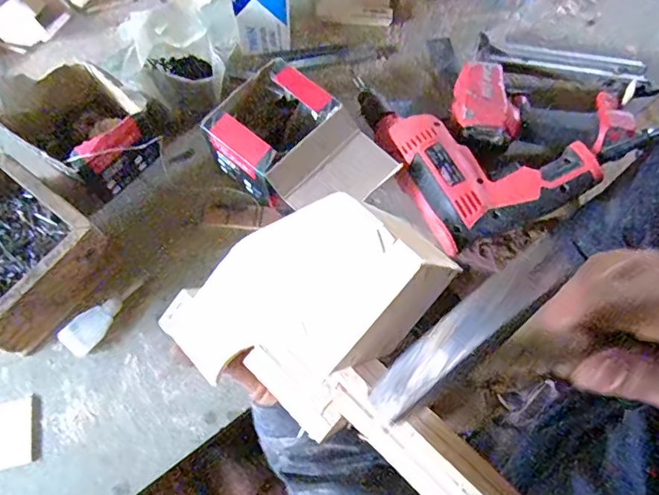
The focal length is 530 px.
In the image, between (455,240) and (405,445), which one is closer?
(405,445)

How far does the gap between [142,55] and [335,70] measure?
21.7 cm

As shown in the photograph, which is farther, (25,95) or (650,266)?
(25,95)

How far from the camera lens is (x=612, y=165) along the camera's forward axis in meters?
0.522

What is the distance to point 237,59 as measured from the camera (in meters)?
0.663

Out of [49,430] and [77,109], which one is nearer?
[49,430]

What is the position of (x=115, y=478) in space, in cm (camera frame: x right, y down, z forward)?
(-19.9, 21.4, 49.0)

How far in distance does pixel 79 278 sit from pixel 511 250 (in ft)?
1.387

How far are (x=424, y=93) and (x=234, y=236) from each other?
11.58 inches

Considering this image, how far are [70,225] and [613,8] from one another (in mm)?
710

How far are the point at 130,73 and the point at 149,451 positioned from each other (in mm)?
376

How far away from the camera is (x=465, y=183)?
0.531m

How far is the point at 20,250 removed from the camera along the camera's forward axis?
51.9cm

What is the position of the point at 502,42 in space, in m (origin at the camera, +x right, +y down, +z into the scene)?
(0.213, -0.253, 0.652)

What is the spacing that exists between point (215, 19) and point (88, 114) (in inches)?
8.05

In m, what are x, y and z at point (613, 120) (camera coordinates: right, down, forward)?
(0.306, -0.137, 0.570)

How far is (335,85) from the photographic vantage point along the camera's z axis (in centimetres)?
62.6

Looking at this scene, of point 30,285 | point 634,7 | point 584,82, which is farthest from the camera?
point 634,7

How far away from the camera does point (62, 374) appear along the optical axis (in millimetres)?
520

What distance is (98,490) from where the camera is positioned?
485mm

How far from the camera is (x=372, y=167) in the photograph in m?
0.546

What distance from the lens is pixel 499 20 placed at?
667mm

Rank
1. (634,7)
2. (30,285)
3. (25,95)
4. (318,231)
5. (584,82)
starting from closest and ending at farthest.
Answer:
(318,231)
(30,285)
(25,95)
(584,82)
(634,7)
